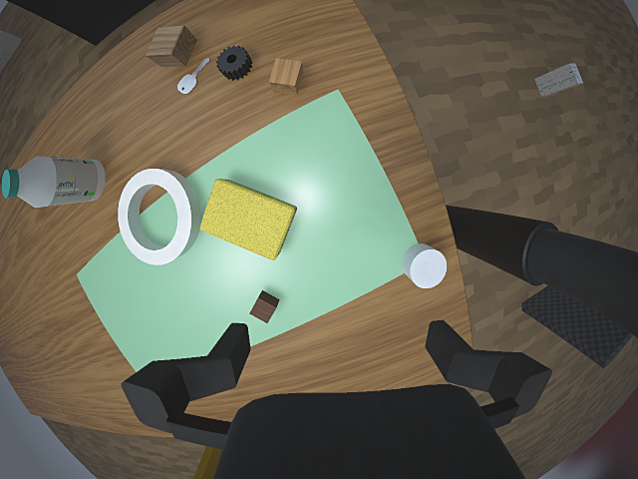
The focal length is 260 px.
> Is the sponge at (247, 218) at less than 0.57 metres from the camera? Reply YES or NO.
YES
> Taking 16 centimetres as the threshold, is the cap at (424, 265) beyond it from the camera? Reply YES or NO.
YES
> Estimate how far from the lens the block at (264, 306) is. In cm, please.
27.2 centimetres
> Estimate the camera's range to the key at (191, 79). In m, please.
0.246 metres
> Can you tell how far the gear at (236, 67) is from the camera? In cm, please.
22.8 centimetres
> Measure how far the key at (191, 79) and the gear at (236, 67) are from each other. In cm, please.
6.7 centimetres
